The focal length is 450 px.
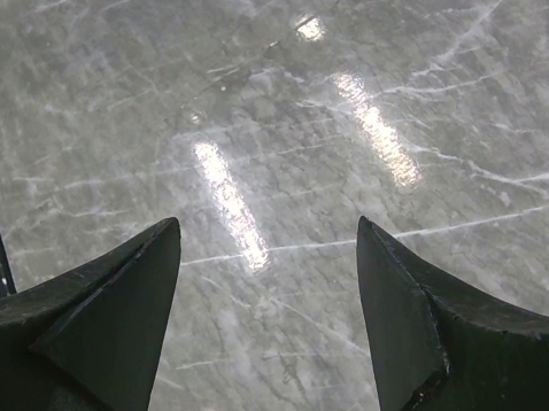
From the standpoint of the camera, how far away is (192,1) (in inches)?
15.68

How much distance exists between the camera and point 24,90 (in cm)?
44.6

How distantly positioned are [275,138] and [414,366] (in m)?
0.283

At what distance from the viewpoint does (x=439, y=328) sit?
0.073 metres

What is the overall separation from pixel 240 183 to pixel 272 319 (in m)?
0.106

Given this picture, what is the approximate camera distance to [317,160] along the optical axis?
34.0cm

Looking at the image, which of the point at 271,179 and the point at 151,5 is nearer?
the point at 271,179

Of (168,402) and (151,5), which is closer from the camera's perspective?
(168,402)

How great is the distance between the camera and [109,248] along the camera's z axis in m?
0.387

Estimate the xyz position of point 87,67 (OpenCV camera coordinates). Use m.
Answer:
(-0.178, -0.132, 0.425)

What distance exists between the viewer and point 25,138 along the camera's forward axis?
1.430 ft

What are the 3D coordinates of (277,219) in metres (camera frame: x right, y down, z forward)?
(0.002, 0.011, 0.343)

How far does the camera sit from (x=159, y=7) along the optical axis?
16.09 inches

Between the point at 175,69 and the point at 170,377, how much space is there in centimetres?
25.4

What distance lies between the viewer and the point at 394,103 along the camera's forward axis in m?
0.328

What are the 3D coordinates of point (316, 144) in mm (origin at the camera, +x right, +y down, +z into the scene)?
(32, -47, 342)

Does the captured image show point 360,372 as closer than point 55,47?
Yes

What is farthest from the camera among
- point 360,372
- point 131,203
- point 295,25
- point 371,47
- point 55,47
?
point 55,47

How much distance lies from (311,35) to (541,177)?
199mm

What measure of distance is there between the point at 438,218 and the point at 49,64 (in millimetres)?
390

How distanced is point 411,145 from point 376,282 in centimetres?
22.5

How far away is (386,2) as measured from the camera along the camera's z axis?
340 millimetres

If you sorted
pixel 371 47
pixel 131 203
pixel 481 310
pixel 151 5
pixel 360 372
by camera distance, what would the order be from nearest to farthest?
pixel 481 310 < pixel 360 372 < pixel 371 47 < pixel 131 203 < pixel 151 5
